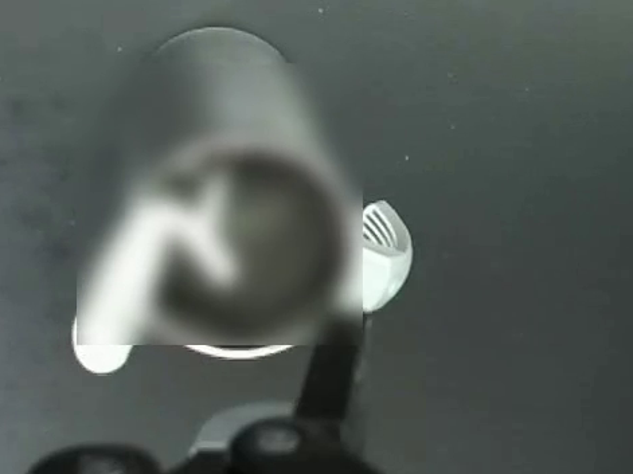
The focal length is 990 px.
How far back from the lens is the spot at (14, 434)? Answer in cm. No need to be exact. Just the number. 64
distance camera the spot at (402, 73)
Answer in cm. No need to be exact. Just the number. 59
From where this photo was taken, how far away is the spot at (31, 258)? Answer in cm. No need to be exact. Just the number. 60
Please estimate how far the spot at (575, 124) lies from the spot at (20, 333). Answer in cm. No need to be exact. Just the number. 36
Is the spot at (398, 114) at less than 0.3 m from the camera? no
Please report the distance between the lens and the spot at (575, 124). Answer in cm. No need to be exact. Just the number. 61
